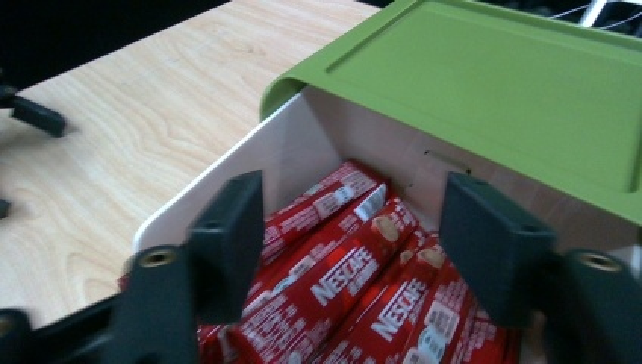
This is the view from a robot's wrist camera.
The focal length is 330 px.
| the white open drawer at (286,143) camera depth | 15.8 centimeters |
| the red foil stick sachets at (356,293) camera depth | 13.3 centimeters |
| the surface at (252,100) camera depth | 34.6 centimeters |
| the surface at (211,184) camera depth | 12.9 centimeters |
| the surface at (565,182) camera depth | 10.2 centimeters |
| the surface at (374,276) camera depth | 14.5 centimeters |
